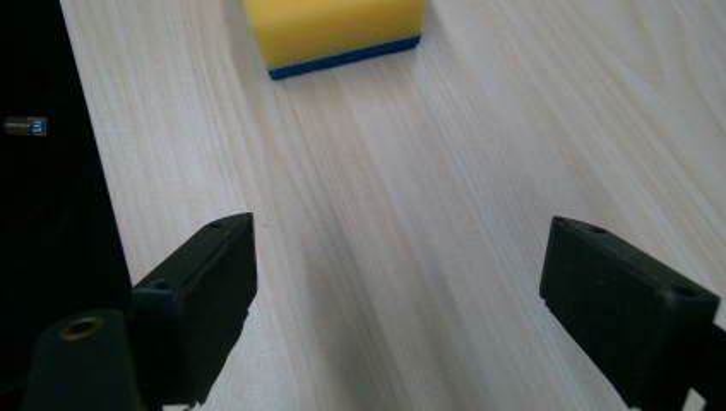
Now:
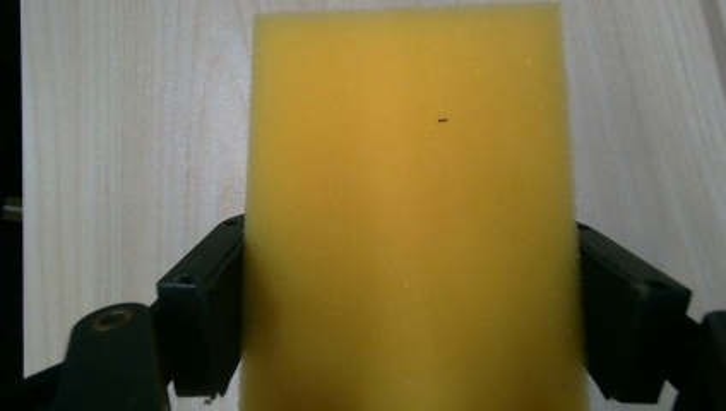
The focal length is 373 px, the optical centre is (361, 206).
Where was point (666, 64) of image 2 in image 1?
out of view
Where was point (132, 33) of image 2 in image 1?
out of view
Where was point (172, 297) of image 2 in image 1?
on the gripper
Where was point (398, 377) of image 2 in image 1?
out of view
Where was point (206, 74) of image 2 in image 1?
out of view
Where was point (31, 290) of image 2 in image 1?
[74, 40]
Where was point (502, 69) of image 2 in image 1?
out of view
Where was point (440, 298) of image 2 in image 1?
out of view
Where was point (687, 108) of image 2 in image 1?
out of view
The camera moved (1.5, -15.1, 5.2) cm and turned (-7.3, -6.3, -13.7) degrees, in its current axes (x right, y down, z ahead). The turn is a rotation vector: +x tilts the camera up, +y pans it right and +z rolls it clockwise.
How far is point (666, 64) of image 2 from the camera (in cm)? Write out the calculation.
Match in image 1: out of view, so can't triangulate
Estimated depth ≈ 11.0 cm
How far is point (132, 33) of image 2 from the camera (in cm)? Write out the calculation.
Match in image 1: out of view, so can't triangulate
Estimated depth ≈ 12.5 cm
